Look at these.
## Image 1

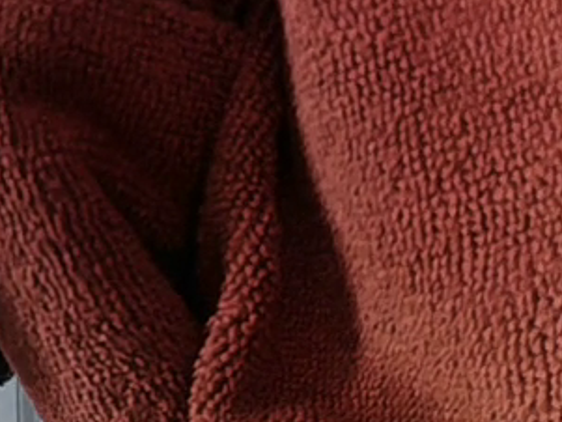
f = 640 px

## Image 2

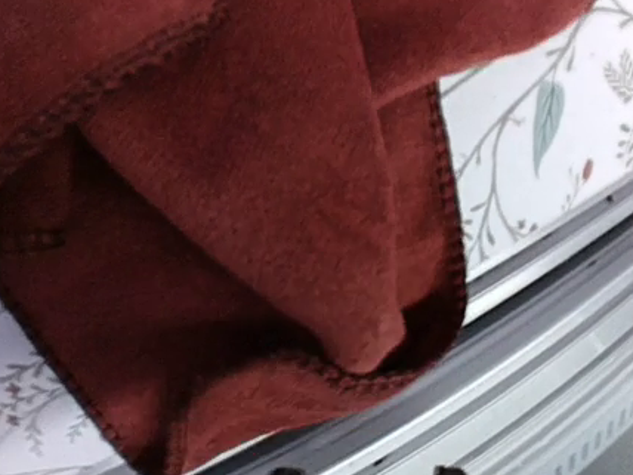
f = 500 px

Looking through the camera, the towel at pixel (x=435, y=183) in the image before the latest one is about 3 inches away.
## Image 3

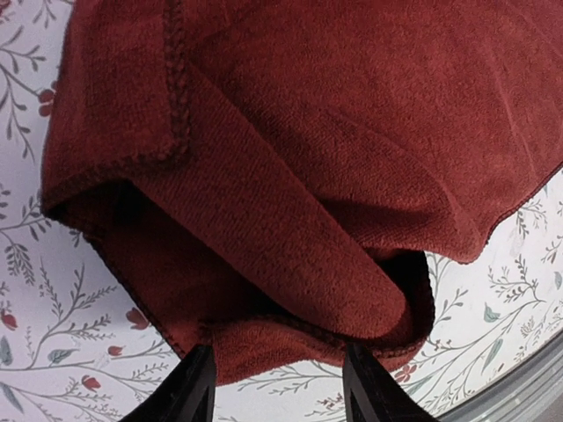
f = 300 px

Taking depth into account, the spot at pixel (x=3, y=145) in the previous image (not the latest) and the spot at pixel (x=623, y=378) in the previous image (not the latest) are 11 inches apart.
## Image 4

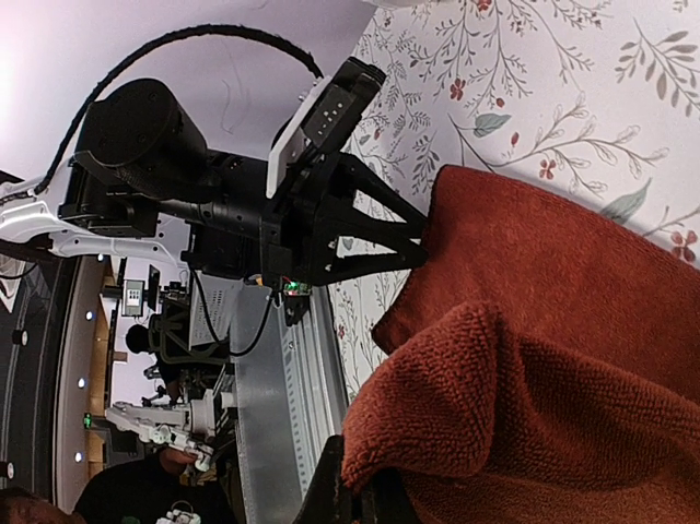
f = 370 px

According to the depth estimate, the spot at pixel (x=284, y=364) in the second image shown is 5 inches from the camera.
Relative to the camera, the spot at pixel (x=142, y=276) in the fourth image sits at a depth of 130 inches.
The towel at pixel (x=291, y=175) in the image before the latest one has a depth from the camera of 4 inches.
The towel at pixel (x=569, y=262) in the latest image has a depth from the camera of 6 inches.
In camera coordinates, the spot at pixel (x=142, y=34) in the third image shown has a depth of 3 inches.
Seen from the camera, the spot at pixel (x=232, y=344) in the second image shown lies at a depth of 5 inches.
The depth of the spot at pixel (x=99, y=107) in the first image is 3 inches.
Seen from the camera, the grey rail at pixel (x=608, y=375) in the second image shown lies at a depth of 9 inches.
